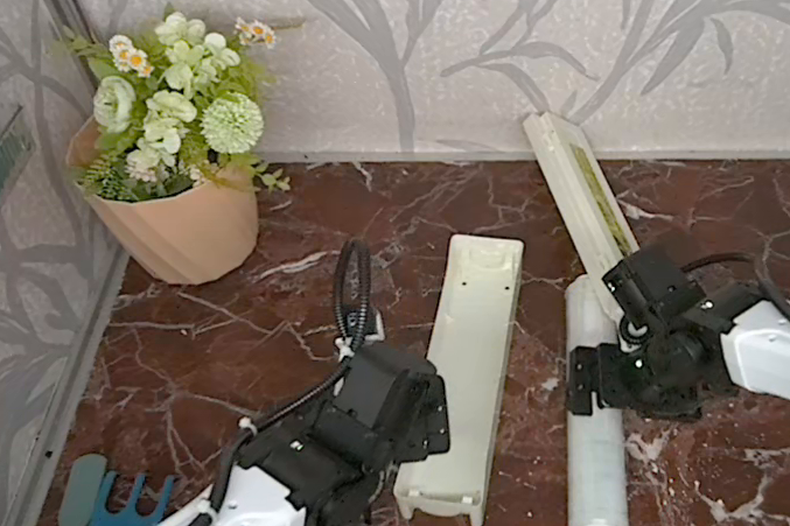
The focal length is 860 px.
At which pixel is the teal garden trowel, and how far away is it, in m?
(89, 476), 0.916 m
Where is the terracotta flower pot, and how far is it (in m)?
(195, 236), 0.980 m
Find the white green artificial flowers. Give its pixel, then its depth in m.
(180, 106), 0.885 m
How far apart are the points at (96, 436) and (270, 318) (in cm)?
23.0
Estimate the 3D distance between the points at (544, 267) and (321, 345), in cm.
30.0
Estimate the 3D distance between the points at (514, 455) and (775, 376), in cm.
39.6
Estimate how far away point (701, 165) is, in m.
1.24
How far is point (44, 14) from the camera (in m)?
1.03
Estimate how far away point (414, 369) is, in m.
0.66
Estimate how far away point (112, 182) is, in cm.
96.8
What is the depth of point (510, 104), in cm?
120.9
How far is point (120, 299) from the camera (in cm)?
108.4
